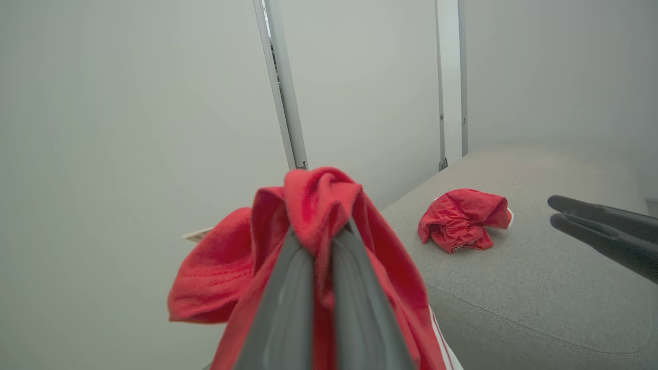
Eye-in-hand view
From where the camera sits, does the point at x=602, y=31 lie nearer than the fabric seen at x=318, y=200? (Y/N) N.
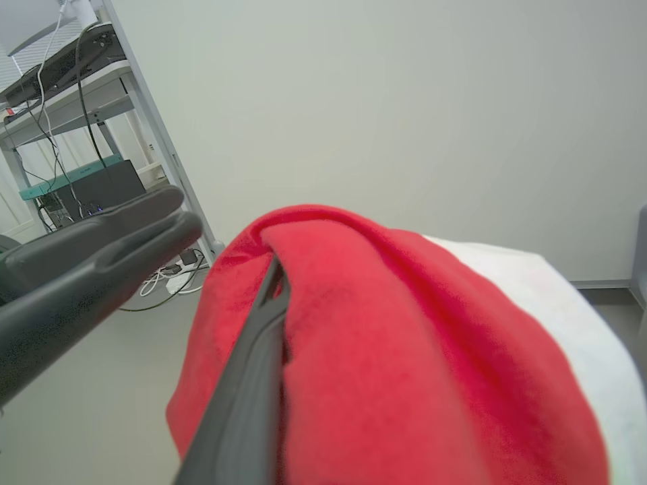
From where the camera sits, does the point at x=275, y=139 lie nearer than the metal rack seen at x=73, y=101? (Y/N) Y.
